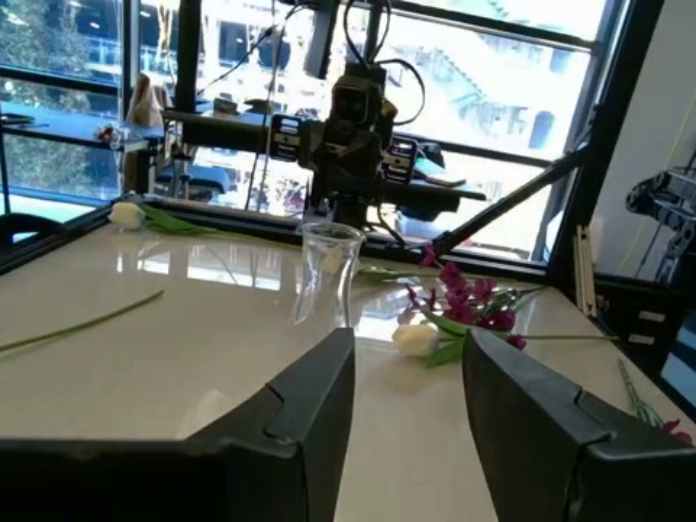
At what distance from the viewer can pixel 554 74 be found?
2650 millimetres

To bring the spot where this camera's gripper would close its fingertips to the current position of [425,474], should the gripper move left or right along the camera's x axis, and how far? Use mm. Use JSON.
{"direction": "right", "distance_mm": 39}

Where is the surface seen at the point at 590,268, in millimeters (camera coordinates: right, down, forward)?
(371, 12, 699)

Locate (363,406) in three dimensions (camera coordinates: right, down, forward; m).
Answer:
(0.013, 0.119, 0.383)

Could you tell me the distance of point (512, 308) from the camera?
59.2 cm

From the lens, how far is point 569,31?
2.610m

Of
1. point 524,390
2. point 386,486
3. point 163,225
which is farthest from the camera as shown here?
point 163,225

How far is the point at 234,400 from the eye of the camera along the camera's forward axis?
0.366 m

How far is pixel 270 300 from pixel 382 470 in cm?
25.8

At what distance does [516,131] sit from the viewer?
2.775 meters

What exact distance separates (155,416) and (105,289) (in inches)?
8.33

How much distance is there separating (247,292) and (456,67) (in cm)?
253.2

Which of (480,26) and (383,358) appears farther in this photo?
(480,26)

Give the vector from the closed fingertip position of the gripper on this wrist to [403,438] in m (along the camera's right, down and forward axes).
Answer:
(0.027, 0.115, 0.246)

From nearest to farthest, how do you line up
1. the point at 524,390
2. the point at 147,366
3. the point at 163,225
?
the point at 524,390 → the point at 147,366 → the point at 163,225

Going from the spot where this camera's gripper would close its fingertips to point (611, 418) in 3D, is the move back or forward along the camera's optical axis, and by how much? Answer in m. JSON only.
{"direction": "back", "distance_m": 0.046}

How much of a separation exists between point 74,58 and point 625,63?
280.1 cm

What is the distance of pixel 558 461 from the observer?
64 millimetres

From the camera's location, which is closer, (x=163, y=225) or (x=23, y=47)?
(x=163, y=225)

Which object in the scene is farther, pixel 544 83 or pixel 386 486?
pixel 544 83

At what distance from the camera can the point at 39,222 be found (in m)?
0.592

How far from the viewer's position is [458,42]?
2.635 meters

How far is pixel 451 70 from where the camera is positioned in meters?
2.686

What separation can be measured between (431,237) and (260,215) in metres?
0.285

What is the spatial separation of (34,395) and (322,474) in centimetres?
35.3

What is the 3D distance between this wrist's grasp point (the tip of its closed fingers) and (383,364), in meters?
0.348

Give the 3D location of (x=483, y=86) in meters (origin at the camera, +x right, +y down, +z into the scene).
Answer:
(0.791, -1.017, 2.703)
